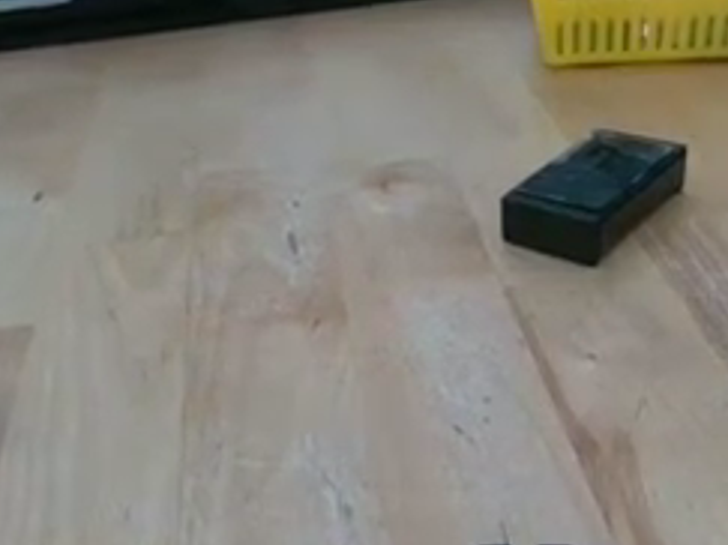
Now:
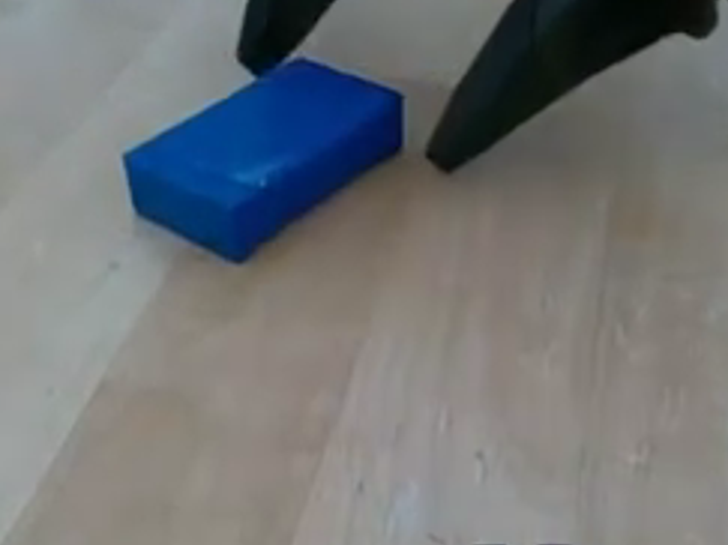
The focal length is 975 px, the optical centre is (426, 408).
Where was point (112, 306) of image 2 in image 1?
out of view
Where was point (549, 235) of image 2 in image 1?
[129, 446]
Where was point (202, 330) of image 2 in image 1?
out of view
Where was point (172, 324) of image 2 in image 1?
out of view
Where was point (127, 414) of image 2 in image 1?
out of view
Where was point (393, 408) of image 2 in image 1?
out of view
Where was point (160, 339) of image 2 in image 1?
out of view
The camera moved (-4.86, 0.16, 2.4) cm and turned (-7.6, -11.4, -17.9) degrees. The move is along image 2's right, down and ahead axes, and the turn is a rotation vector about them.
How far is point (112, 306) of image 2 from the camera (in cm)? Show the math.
In image 1: out of view, so can't triangulate
Depth by eye ≈ 20.3 cm
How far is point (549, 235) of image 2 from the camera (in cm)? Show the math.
In image 1: (129, 446)
Lens distortion: small
Without the rotation = (129, 446) rotated by (7.6, 11.4, 17.9) degrees = (349, 258)
Parallax in x = 349 - 549 = -200 px
Pixels from centre = 349 - 426 = -77 px
Depth = (focal length × move right - pixels from centre × move ahead) / parallax = (975 × (-4.86) - (-77) × 2.4) / (-200) = (-4738.5 - (-184.8)) / (-200) = -4553.7 / (-200) = 22.8 cm
